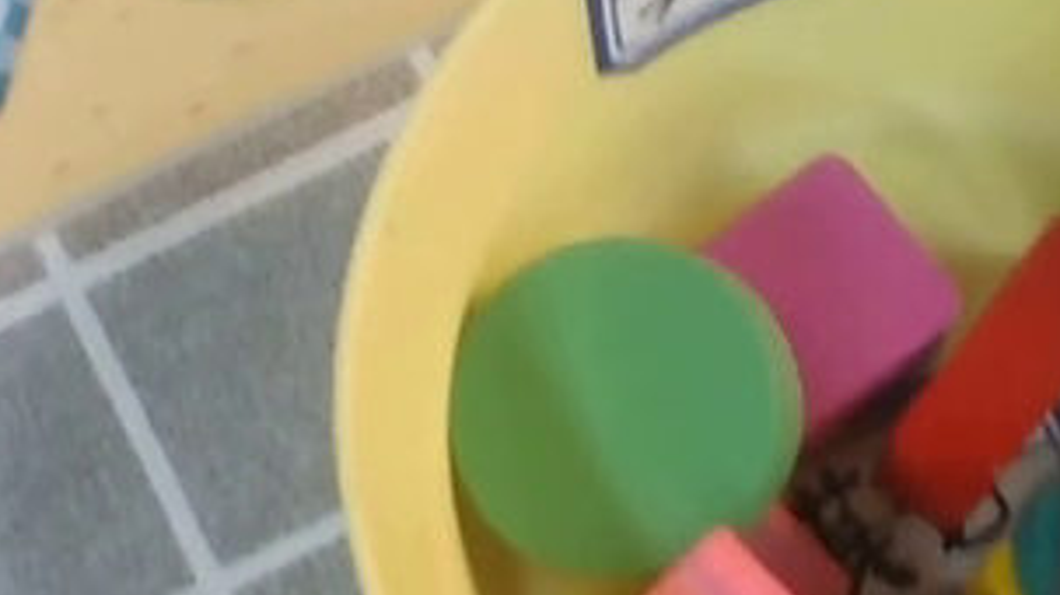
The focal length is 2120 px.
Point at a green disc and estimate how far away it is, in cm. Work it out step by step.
Location: (624, 404)
Endpoints: (462, 482), (775, 326)
Size in pixels = √((775 − 462)² + (482 − 326)²) = 350 px
Physical size ≈ 3.3 cm
Distance = focal length × physical size / size in pixels = 2120 × 3.3 / 350 = 20.0 cm
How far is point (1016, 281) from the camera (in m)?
0.212
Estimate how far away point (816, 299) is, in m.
0.212
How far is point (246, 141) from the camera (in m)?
0.237
